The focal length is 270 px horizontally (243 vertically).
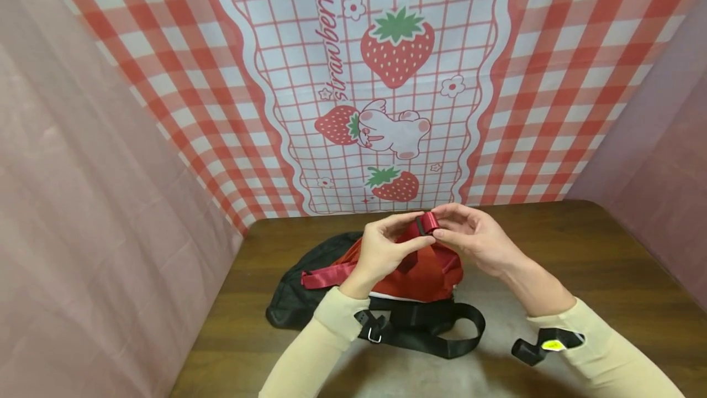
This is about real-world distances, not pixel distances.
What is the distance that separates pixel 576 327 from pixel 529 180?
0.471m

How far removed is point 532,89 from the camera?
1.748ft

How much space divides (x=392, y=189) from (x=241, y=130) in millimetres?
415

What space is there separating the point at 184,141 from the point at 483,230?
0.631 meters

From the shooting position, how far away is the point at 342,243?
762 mm

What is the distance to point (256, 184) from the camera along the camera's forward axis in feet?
2.504

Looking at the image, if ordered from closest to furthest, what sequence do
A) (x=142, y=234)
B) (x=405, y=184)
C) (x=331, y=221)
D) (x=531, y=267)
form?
(x=531, y=267), (x=142, y=234), (x=405, y=184), (x=331, y=221)

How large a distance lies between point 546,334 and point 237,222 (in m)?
0.757

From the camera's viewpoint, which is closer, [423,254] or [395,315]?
[395,315]

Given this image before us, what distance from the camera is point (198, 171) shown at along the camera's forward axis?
64.8 centimetres

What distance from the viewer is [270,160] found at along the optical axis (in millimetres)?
690

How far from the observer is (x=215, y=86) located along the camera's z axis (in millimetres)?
543

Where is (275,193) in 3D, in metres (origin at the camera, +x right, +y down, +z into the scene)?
(-0.213, -0.014, 0.790)

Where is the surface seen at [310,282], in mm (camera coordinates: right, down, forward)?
(-86, 219, 627)

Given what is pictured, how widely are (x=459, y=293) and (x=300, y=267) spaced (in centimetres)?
38.1

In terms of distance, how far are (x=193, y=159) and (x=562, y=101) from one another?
81.5 centimetres

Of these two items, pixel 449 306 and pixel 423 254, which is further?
pixel 423 254

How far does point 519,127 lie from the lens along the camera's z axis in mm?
594

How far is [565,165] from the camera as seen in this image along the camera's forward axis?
2.156 ft

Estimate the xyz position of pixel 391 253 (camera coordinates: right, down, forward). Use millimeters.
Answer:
(66, 91, 402)

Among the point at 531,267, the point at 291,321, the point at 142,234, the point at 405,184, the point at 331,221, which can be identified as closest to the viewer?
the point at 531,267

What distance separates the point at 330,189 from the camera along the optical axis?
0.756 metres

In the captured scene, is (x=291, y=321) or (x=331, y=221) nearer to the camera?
(x=291, y=321)
